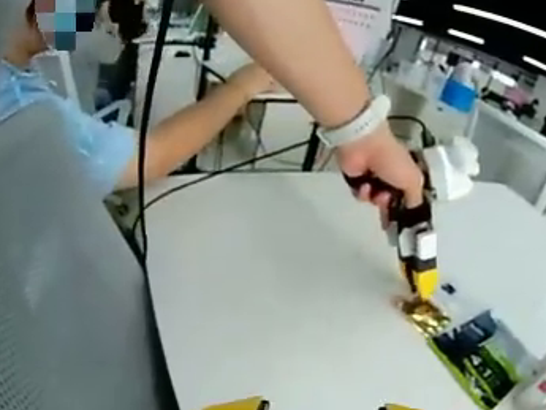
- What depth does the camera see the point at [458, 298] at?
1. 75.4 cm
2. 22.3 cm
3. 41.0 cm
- 3
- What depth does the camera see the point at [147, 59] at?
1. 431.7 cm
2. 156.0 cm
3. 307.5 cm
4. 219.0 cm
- 2
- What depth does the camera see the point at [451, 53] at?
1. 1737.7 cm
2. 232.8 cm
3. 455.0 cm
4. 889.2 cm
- 3
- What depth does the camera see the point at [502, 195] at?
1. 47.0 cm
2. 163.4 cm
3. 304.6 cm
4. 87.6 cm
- 4
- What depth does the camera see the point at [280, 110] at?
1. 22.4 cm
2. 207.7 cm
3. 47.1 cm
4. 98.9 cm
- 2
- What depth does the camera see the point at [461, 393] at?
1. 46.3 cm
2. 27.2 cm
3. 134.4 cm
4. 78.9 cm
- 2
